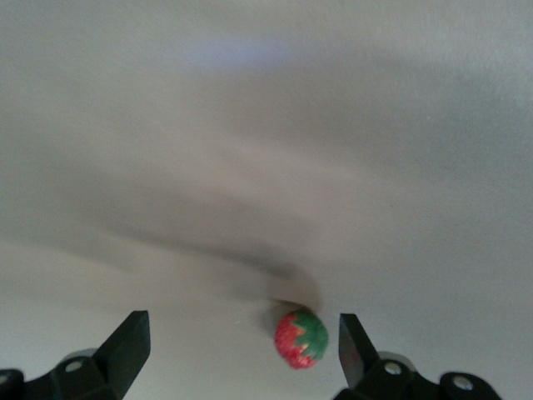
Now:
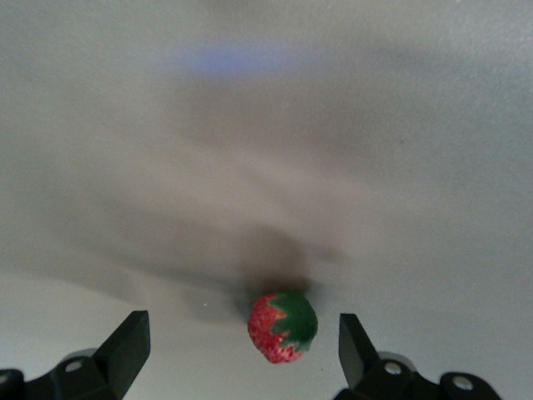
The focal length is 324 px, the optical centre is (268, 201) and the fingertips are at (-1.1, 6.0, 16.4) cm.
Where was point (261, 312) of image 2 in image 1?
[286, 329]
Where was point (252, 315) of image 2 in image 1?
[278, 331]
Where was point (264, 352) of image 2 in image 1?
[288, 361]
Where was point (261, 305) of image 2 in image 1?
[285, 323]
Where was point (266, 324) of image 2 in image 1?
[290, 339]
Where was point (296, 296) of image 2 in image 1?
[311, 315]
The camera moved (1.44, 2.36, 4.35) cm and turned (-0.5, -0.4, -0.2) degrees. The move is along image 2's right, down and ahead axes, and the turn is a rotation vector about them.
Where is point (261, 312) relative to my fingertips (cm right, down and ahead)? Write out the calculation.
Same point in image 1: (286, 329)
Lens distortion: small
Without the rotation = (286, 329) rotated by (0.5, 0.4, 0.2) degrees = (288, 326)
Disparity in x = 288 − 261 = 27 px
Pixels from centre = 288 − 268 = 20 px
Depth = (focal length × move right − pixels from centre × move ahead) ÷ disparity = (324 × 1.44 − 20 × 4.35) ÷ 27 = (466.56 − 87) ÷ 27 = 379.56 ÷ 27 = 14.1 cm
Right of the camera = (x − centre x) × depth ÷ focal length = (261 − 268) × 14.1 ÷ 324 = -0.3 cm
Down from the camera = (y − centre y) × depth ÷ focal length = (312 − 201) × 14.1 ÷ 324 = 4.8 cm
Offset = (right, down, depth) − fingertips = (-0.3, 4.8, 14.1) − (-1.1, 6.0, 16.4) = (0.8, -1.2, -2.3) cm
Would the fingertips close on that exact spot? maybe
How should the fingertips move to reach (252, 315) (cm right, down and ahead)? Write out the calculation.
Same point in image 1: (278, 331)
Lens distortion: small
Without the rotation = (278, 331) rotated by (0.5, 0.4, 0.2) degrees = (280, 328)
Disparity in x = 280 − 252 = 28 px
Pixels from centre = 280 − 268 = 12 px
Depth = (focal length × move right − pixels from centre × move ahead) ÷ disparity = (324 × 1.44 − 12 × 4.35) ÷ 28 = (466.56 − 52.2) ÷ 28 = 414.36 ÷ 28 = 14.8 cm
Right of the camera = (x − centre x) × depth ÷ focal length = (252 − 268) × 14.8 ÷ 324 = -0.7 cm
Down from the camera = (y − centre y) × depth ÷ focal length = (315 − 201) × 14.8 ÷ 324 = 5.2 cm
Offset = (right, down, depth) − fingertips = (-0.7, 5.2, 14.8) − (-1.1, 6.0, 16.4) = (0.4, -0.8, -1.6) cm
Would the fingertips close on that exact spot? yes
